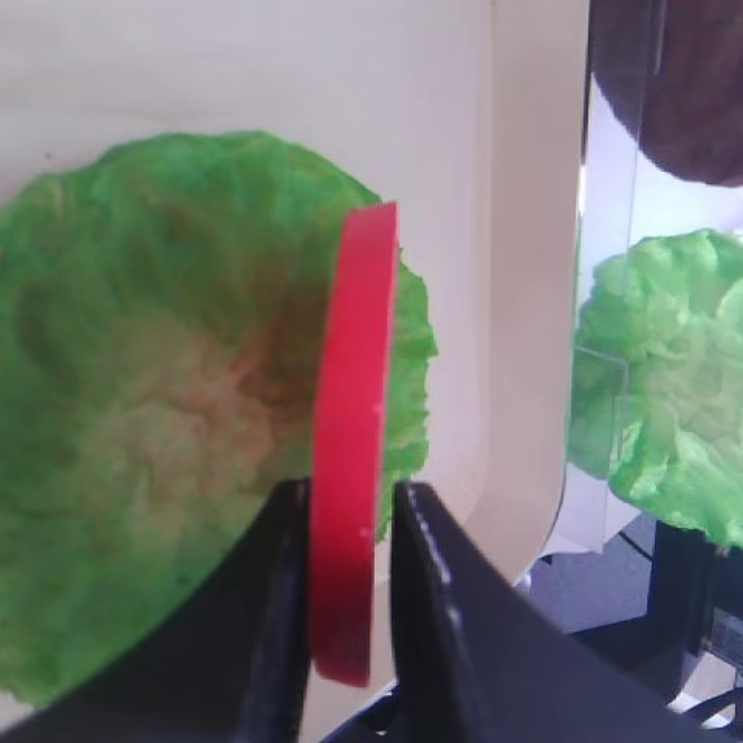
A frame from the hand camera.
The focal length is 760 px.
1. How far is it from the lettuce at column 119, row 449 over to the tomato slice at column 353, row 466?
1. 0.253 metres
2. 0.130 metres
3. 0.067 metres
3. 0.067 metres
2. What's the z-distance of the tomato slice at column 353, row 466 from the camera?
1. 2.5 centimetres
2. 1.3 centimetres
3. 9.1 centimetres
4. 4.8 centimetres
3. 9.1 centimetres
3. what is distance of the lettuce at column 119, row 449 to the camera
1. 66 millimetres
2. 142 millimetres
2. 142 millimetres
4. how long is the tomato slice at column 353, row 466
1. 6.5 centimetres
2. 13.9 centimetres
1. 6.5 centimetres
